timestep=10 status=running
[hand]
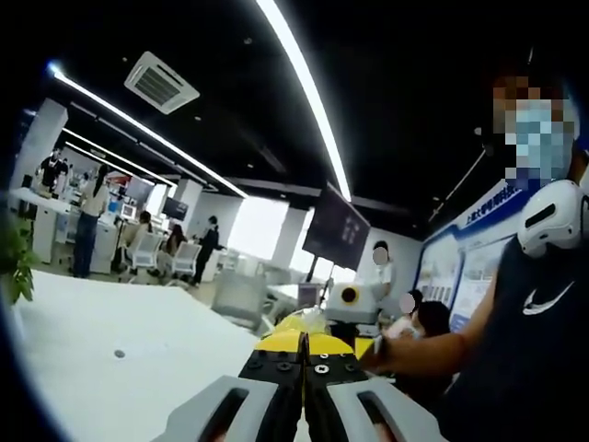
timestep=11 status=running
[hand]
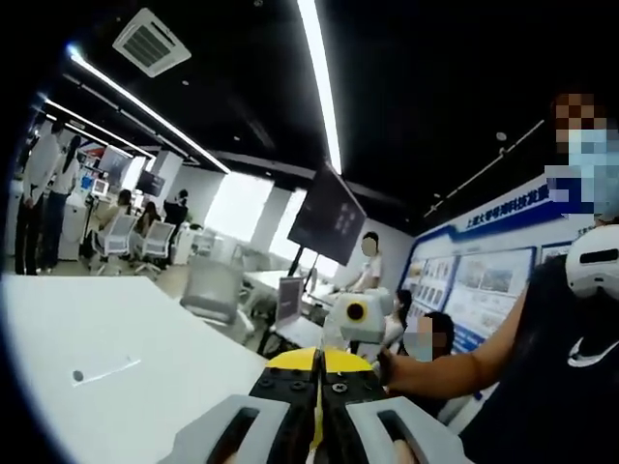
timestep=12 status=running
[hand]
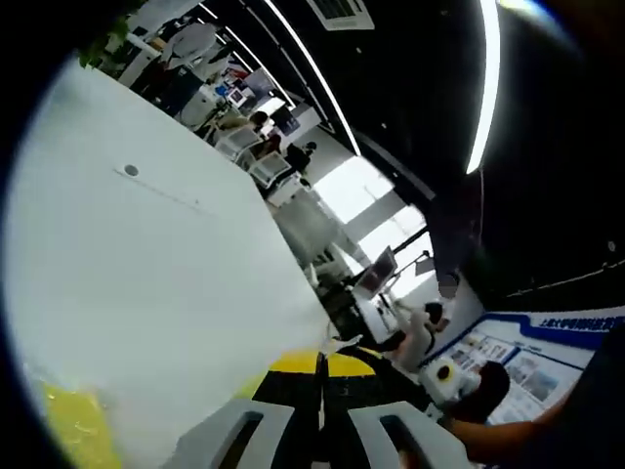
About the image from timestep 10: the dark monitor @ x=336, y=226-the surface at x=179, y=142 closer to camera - the dark monitor @ x=336, y=226
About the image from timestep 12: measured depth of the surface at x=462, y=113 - 1.6 m
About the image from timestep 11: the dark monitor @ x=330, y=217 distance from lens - 0.9 m
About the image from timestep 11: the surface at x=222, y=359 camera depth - 0.6 m
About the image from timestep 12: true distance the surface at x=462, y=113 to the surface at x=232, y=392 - 2.9 m
